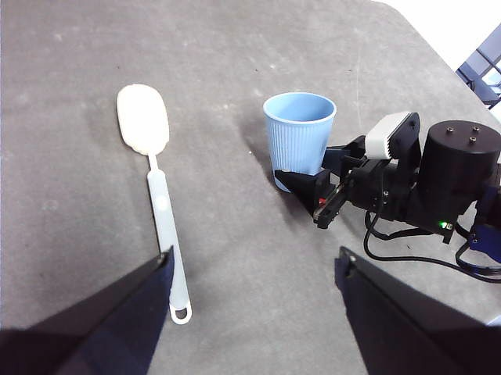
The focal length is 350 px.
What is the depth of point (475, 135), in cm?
30.8
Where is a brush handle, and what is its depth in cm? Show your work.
Location: (157, 183)
Edges: (156, 168), (183, 322)
Apparent size = sqrt((183 - 156)^2 + (322 - 168)^2) = 156 px
Real size ≈ 16.6 cm
Distance = focal length * real size / apparent size = 350 * 16.6 / 156 = 37.2 cm
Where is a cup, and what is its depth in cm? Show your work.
Location: (291, 148)
Edges: (267, 133), (329, 133)
Apparent size = 329 - 267 = 62 px
Real size ≈ 7.2 cm
Distance = focal length * real size / apparent size = 350 * 7.2 / 62 = 40.6 cm
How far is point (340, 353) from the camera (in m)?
0.38
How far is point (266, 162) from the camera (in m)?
0.50
